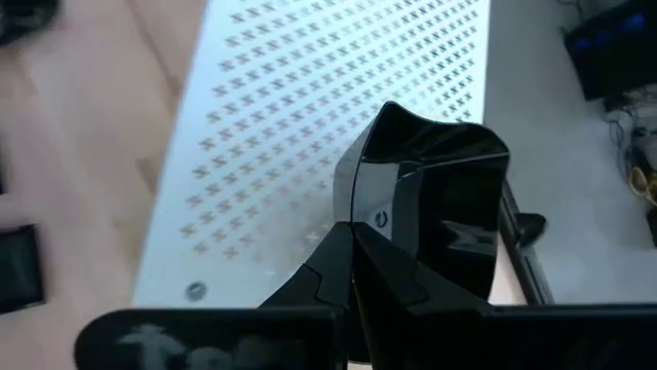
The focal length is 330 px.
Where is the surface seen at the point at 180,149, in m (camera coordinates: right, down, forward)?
(-0.079, -0.019, 0.178)

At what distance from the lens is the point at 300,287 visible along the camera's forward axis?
6.5 centimetres

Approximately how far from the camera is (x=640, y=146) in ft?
8.211

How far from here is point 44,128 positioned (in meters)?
0.278

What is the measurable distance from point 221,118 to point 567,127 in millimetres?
2573

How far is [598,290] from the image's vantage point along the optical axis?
2127 millimetres

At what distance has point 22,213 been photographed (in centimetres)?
26.6

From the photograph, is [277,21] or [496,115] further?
[496,115]

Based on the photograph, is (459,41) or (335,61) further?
(459,41)

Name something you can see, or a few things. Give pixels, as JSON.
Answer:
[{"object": "glossy black wavy-rimmed square plate", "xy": [431, 195]}]

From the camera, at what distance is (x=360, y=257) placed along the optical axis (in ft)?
0.297

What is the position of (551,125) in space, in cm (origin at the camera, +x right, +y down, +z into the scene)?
(141.3, -37.6, 208.3)

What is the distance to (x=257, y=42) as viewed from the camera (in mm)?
204

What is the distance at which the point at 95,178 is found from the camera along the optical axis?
0.952ft

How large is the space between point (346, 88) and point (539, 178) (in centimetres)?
214.8

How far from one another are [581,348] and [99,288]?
0.340 m

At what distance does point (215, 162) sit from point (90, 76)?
0.205m

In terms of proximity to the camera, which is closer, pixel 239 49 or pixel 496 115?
pixel 239 49
